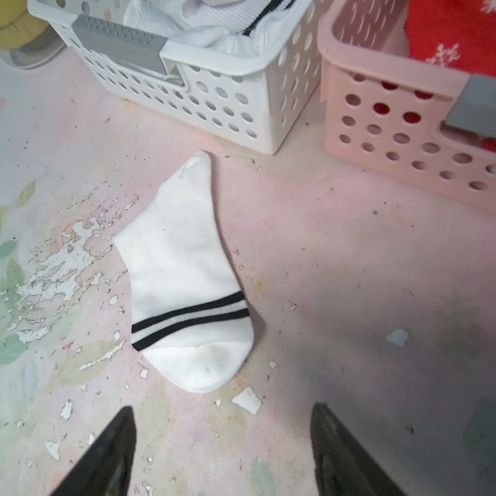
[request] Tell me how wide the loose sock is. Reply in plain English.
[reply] The physical width of the loose sock comes out to 7.8 centimeters.
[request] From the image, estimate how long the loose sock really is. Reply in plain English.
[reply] The real-world length of the loose sock comes to approximately 14.1 centimeters.
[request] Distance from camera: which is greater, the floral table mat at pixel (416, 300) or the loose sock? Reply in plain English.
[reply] Between the loose sock and the floral table mat, the one that lies farther from the camera is the loose sock.
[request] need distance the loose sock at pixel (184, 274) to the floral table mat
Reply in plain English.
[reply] From the loose sock to the floral table mat it is 14.7 centimeters.
